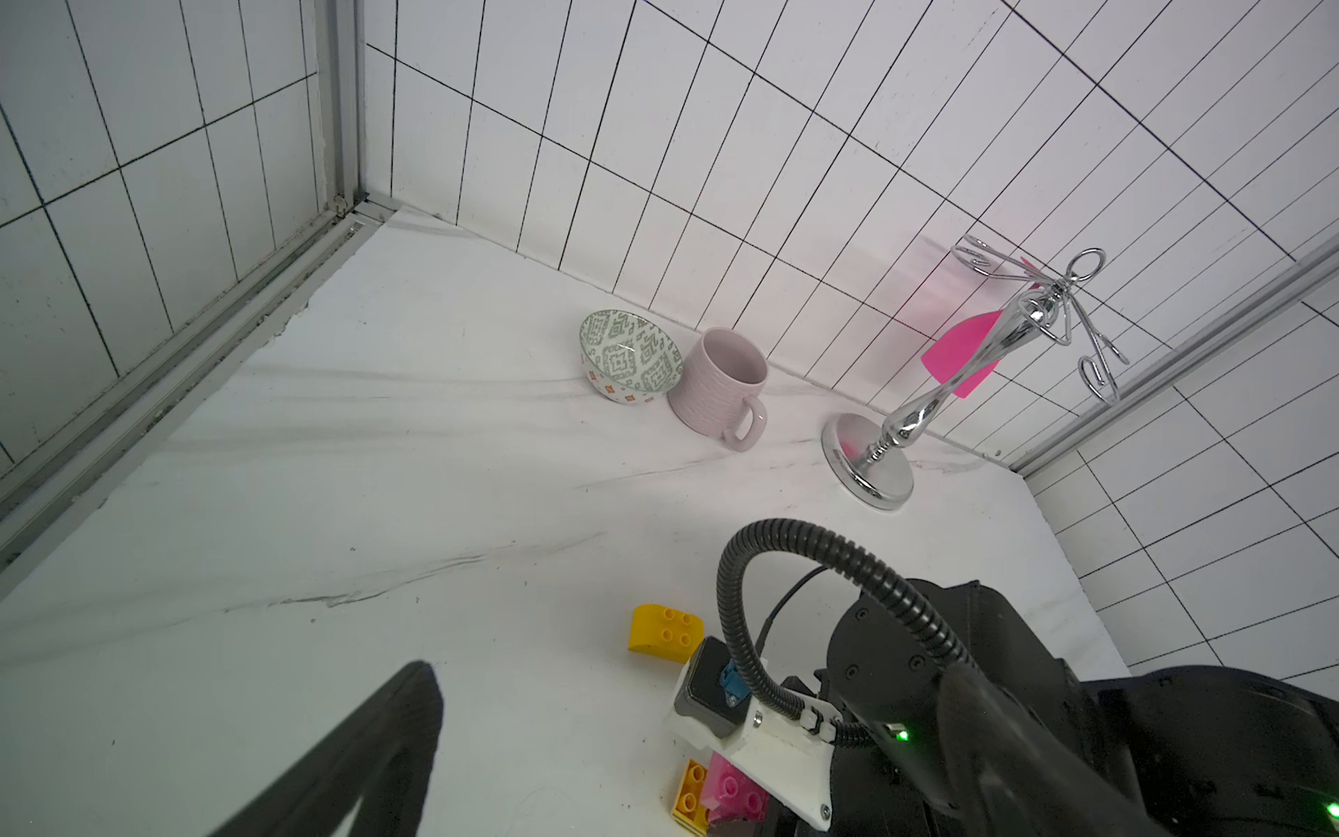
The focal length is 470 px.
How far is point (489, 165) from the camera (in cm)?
55.7
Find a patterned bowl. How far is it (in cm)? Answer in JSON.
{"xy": [630, 353], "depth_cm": 53.5}
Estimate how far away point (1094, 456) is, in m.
0.829
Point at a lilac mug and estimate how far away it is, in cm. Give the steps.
Position in the image: (718, 388)
Edge pixels: (704, 434), (751, 343)
Size in the image = √((751 - 704)² + (434 - 343)²) = 102 px
Real size ≈ 11.5 cm
Distance = focal length × real size / size in the image = 470 × 11.5 / 102 = 53.0 cm
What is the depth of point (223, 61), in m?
0.361
